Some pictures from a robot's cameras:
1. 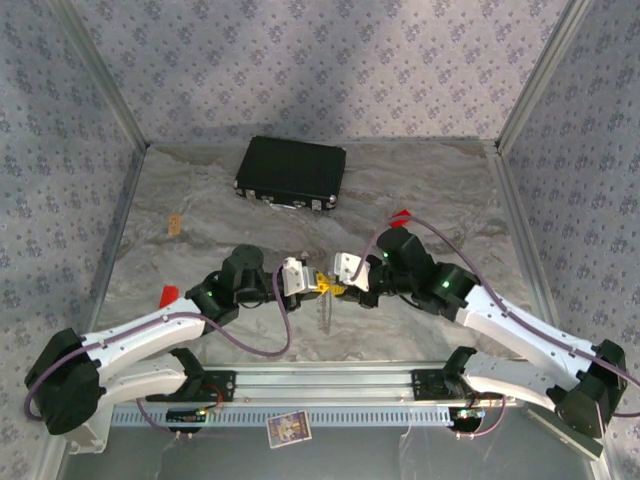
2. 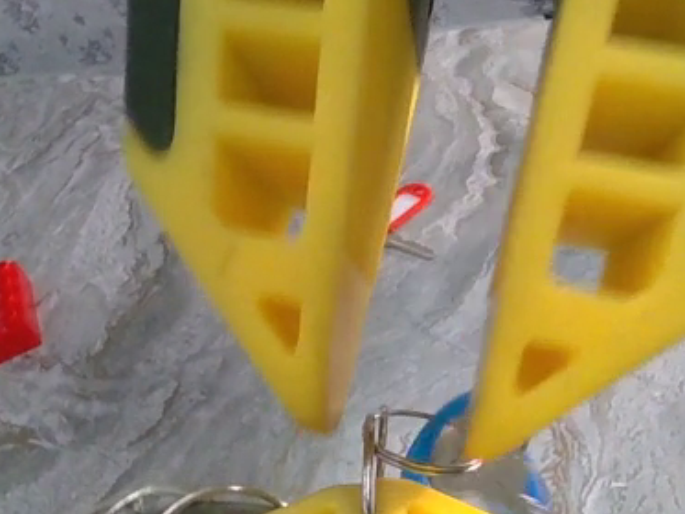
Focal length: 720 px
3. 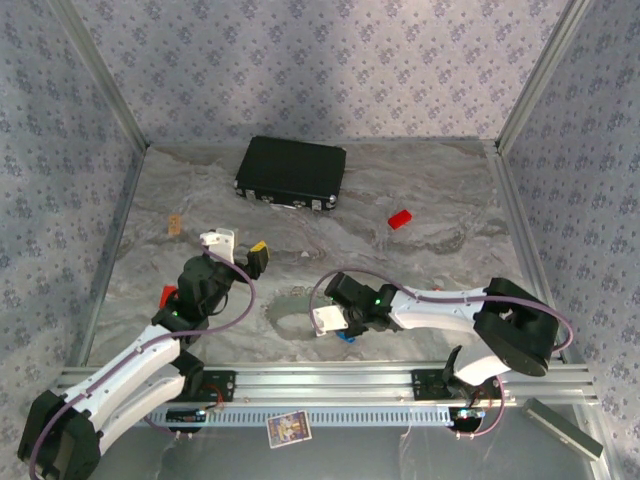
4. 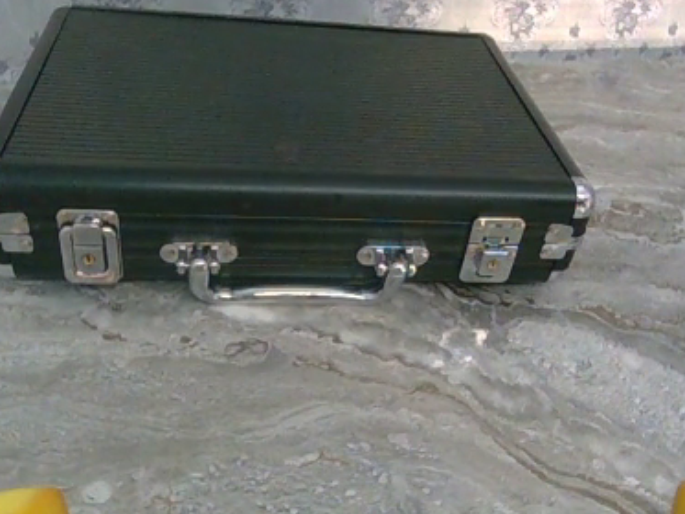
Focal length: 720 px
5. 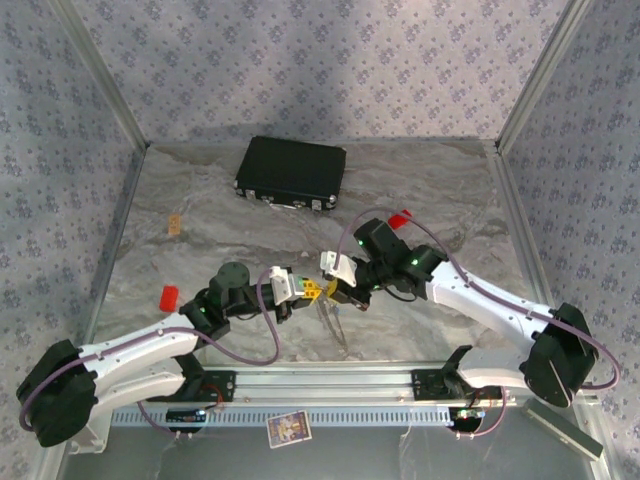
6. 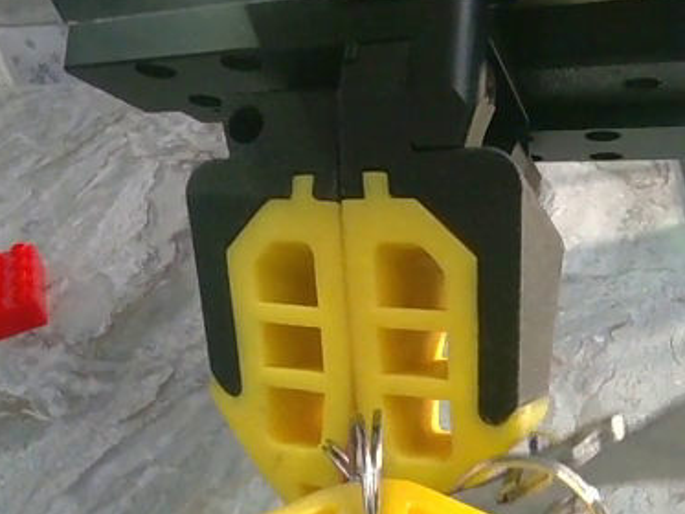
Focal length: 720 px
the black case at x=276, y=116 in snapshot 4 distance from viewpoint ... 14.9 inches
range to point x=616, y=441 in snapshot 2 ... 11.8 inches
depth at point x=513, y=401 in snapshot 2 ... 3.0 inches
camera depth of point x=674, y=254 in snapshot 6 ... 15.6 inches
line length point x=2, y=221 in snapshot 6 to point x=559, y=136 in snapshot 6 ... 19.1 inches
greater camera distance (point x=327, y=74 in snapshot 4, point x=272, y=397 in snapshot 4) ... Point x=327, y=74 in snapshot 4
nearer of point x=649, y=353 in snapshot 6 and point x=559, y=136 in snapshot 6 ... Point x=559, y=136 in snapshot 6
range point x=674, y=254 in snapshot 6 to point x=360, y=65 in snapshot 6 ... 13.8 inches
